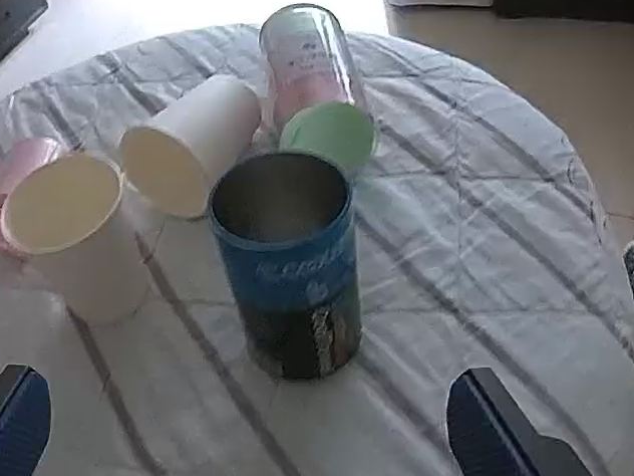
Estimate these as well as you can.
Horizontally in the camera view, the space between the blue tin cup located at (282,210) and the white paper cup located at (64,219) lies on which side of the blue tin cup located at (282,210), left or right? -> left
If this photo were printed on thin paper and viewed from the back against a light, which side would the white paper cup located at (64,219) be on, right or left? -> right
